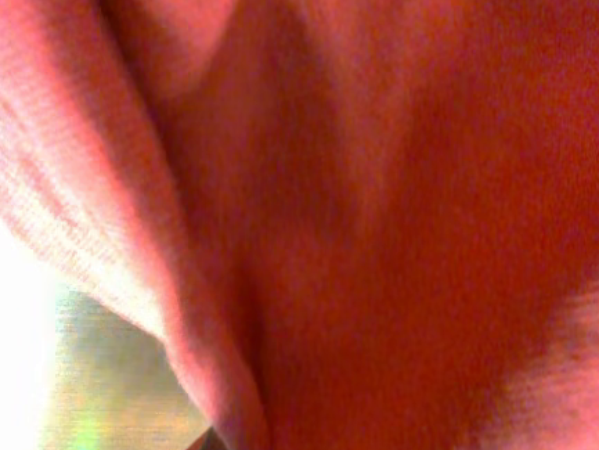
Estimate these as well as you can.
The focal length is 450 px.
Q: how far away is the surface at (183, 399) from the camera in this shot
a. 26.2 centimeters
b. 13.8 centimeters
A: b
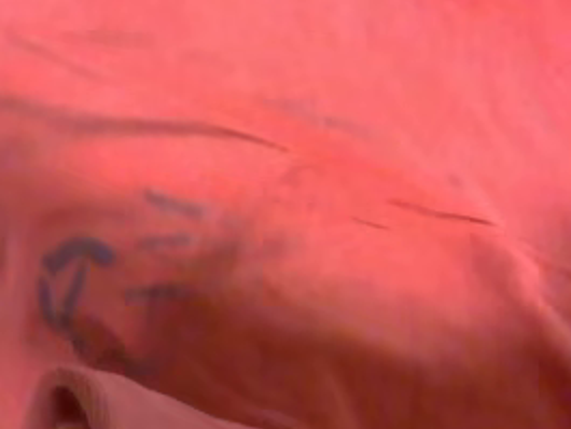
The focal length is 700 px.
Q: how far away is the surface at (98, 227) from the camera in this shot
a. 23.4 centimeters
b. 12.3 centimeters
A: a
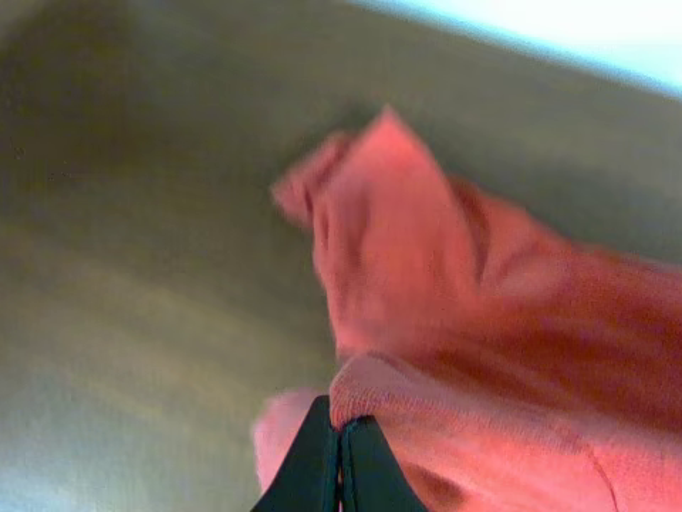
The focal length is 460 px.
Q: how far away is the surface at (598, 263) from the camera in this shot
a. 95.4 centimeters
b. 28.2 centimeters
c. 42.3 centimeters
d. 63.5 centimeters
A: c
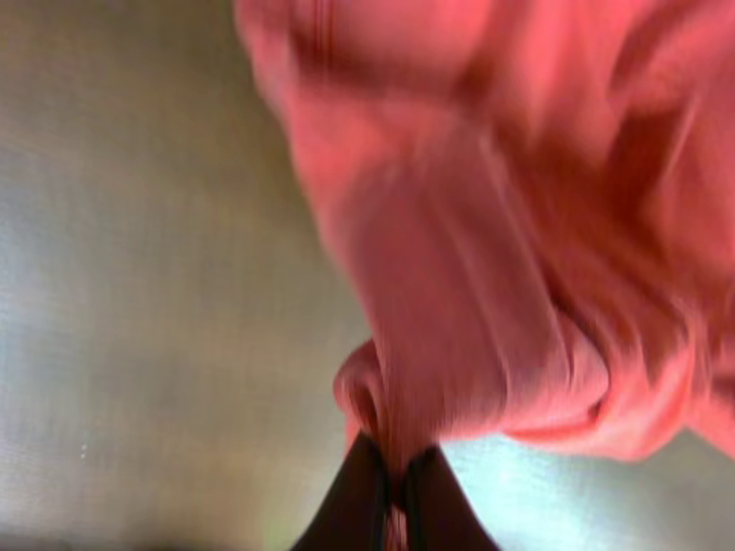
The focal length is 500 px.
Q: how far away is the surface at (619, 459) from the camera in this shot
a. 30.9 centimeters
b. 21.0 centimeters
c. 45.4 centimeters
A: a
